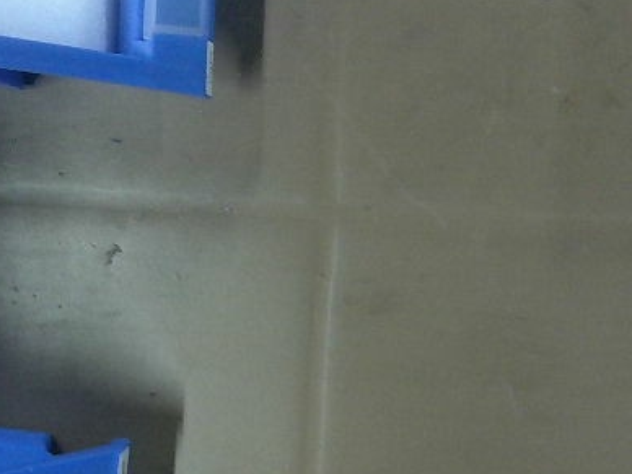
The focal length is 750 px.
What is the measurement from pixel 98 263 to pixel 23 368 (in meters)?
0.075

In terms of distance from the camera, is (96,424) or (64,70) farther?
(96,424)

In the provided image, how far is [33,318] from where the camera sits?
1.370 ft

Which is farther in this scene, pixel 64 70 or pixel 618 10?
pixel 618 10

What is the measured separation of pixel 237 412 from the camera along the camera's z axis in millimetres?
424

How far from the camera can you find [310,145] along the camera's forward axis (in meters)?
0.412

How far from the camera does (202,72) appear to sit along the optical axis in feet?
1.168

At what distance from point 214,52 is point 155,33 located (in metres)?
0.062

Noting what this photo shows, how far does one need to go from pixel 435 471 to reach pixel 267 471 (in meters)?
0.097

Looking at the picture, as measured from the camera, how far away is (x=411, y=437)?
0.426 m

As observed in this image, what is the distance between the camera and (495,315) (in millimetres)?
421

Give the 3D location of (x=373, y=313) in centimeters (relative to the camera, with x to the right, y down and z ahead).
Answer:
(3.2, 4.3, 42.0)

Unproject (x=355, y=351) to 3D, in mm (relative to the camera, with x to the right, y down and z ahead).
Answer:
(22, 64, 422)

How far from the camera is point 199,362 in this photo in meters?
0.421

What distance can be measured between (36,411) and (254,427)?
4.92 inches

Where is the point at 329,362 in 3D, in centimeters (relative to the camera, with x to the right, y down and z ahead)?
(0.8, 7.1, 42.2)

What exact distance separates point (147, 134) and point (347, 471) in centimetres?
22.1

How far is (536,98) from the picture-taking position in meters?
0.411

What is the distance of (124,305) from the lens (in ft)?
1.371

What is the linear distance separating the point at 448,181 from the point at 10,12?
24.7 centimetres
